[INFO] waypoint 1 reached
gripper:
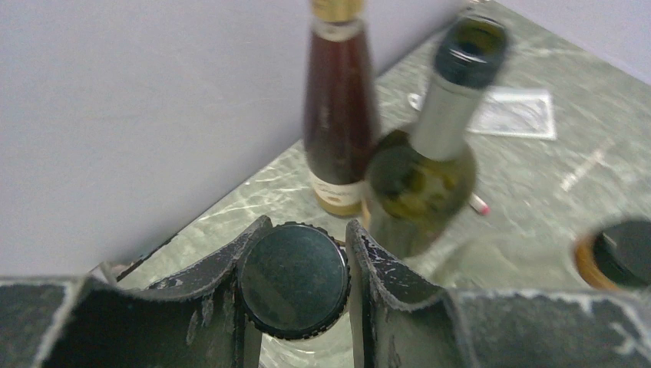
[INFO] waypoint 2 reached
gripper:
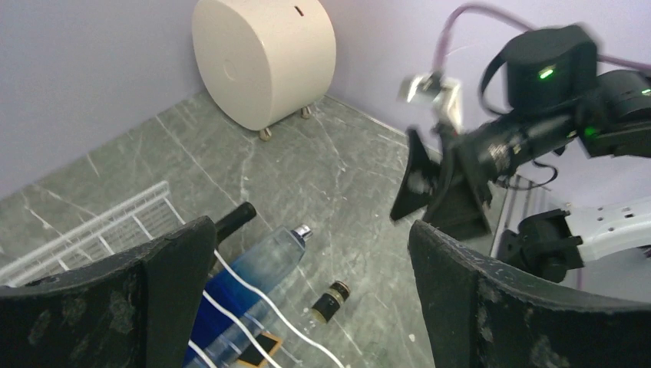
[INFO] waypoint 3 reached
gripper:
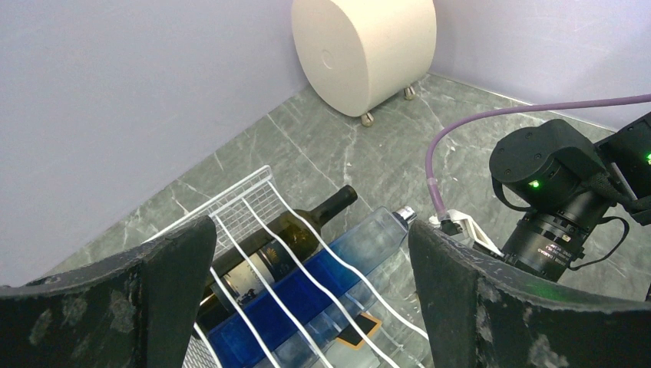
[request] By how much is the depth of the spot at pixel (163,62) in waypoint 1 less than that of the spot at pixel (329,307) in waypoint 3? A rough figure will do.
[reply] 5 inches
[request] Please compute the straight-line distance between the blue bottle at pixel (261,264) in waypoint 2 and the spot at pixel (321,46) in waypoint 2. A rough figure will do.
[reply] 16 inches
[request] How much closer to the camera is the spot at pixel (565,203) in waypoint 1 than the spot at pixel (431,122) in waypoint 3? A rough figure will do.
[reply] 11 inches
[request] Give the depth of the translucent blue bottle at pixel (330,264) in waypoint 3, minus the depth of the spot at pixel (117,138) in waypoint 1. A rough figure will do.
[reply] 5 inches
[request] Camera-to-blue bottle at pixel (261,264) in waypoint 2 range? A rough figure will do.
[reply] 17 inches
